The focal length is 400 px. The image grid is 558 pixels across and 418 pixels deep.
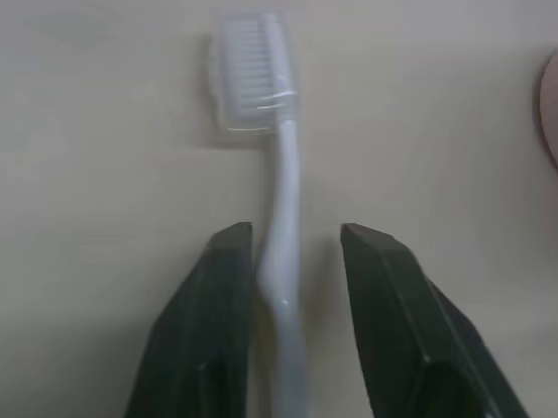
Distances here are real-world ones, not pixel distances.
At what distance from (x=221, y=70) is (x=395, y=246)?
6.6 centimetres

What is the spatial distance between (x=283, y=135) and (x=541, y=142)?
9.3cm

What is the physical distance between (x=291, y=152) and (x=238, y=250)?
0.04 m

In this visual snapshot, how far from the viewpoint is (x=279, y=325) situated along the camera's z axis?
3.54 inches

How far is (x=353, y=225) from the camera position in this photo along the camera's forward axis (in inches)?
3.43

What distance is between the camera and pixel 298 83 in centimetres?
11.9

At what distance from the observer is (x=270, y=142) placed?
0.367ft

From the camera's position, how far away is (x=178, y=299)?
0.07m

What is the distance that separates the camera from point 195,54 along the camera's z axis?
116mm

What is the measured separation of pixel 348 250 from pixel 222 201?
38mm

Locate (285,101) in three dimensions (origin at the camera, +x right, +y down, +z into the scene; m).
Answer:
(0.002, -0.028, 0.104)

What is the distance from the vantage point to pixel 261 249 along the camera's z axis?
9.6 cm

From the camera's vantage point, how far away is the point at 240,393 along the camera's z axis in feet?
0.22

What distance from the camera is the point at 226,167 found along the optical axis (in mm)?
109

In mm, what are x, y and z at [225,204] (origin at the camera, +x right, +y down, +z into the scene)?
(-14, -1, 105)

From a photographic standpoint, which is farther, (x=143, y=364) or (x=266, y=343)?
(x=266, y=343)

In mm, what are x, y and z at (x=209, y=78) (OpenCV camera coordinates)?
(-20, -38, 114)

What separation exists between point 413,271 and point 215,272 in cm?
3.5
